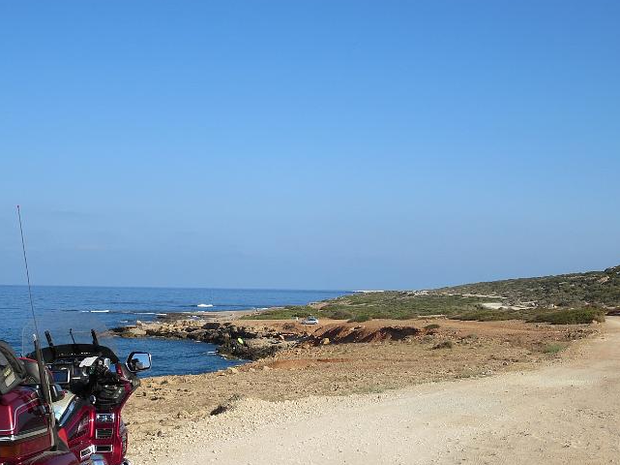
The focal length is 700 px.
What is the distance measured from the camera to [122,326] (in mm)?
60337

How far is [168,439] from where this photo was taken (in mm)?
10404

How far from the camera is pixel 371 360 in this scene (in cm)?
2285

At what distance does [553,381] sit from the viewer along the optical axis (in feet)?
53.6

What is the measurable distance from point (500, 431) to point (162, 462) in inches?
207

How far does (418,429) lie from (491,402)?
120 inches

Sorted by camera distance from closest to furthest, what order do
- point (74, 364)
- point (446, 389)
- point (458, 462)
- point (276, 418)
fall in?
point (74, 364) → point (458, 462) → point (276, 418) → point (446, 389)

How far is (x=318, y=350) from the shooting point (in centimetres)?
3037

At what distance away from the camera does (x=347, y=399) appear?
14.1 m

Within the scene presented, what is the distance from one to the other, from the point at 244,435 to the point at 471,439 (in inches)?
134

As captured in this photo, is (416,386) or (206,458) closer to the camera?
(206,458)

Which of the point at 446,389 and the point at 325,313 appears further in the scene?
the point at 325,313

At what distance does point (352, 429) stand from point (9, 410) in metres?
6.99

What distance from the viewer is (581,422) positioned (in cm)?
1133

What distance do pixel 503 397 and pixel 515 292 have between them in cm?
6168

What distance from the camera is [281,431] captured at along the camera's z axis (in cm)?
1077

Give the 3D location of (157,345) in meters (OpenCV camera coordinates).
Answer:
(-10.28, 7.62, 46.97)

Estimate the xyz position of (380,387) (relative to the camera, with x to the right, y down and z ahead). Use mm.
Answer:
(1599, 3505, 15760)

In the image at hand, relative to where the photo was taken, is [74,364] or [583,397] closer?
[74,364]

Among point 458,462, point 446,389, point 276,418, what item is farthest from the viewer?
point 446,389

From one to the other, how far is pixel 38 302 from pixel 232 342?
30.8 m

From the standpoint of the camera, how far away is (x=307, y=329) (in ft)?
153

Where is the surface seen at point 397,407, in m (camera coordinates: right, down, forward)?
(1.63, 3.28, 13.01)
